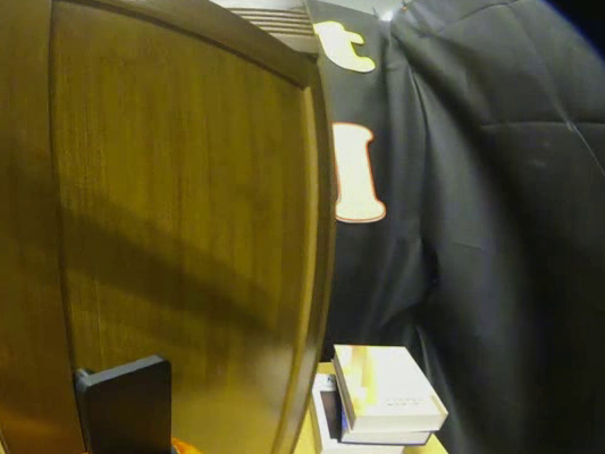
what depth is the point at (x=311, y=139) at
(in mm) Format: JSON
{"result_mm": 289}

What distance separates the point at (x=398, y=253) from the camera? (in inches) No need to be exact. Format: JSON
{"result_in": 41}

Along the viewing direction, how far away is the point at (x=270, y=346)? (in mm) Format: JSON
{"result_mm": 263}

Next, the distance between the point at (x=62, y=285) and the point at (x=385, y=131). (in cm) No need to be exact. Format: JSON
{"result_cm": 106}

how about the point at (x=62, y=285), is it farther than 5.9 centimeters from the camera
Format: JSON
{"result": true}

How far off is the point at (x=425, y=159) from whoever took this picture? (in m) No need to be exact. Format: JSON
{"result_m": 1.05}

